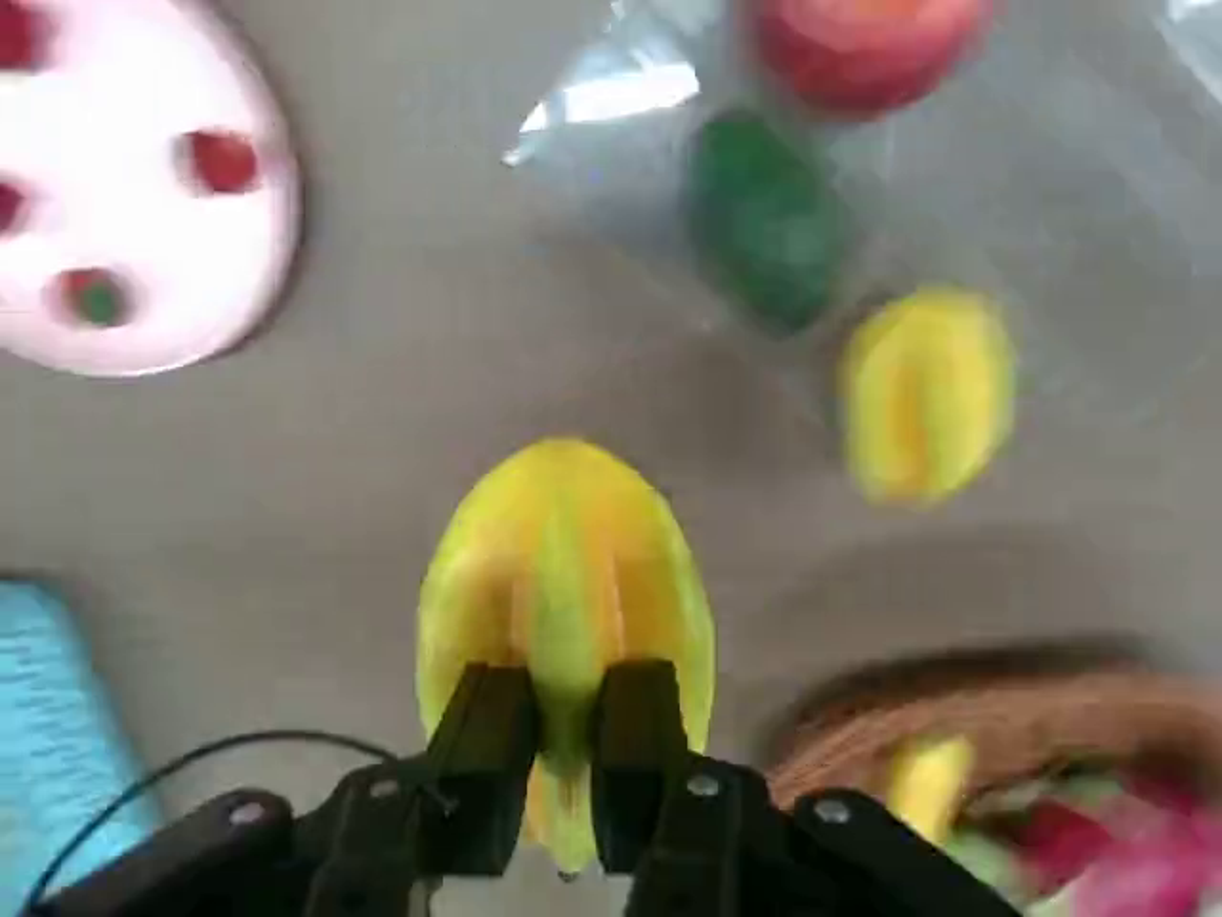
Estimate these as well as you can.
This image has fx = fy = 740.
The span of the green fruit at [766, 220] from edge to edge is 6.0 cm.
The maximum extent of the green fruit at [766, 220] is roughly 8.4 cm.
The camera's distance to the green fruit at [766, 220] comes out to 30.0 cm.
